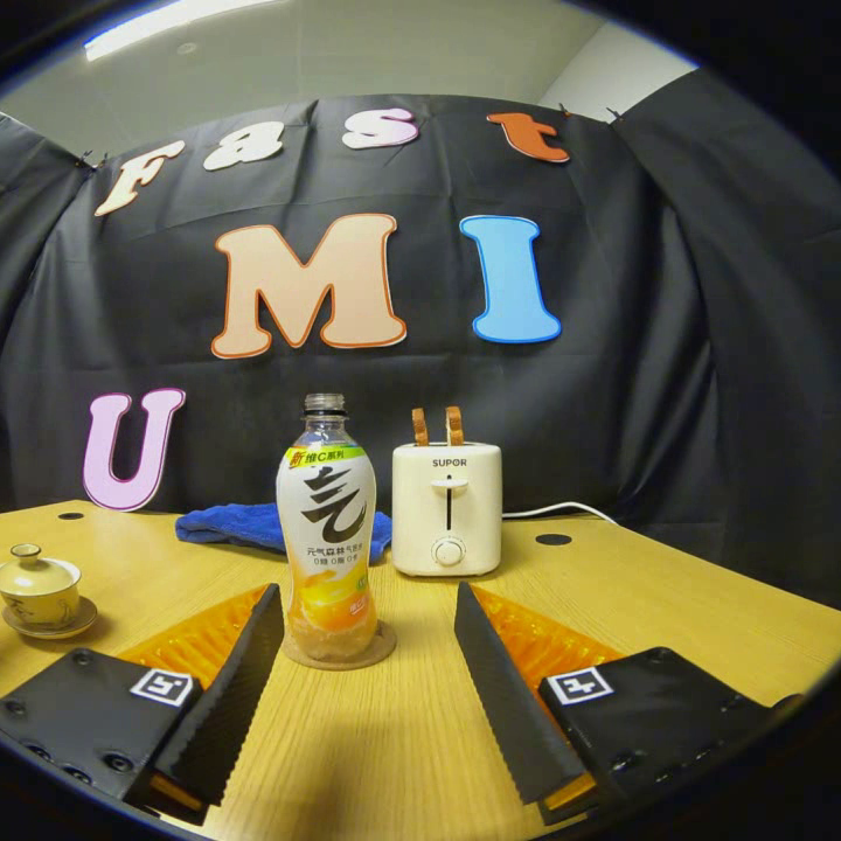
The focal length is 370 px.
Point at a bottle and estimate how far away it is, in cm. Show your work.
Location: (327, 526)
Endpoints: (282, 528), (372, 527)
Size in pixels = √((372 - 282)² + (528 - 527)²) = 90 px
Actual size ≈ 5.7 cm
Depth = focal length · actual size / size in pixels = 370 · 5.7 / 90 = 23.4 cm
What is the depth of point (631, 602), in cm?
27.2
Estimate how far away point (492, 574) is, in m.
0.408
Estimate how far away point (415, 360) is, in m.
0.666
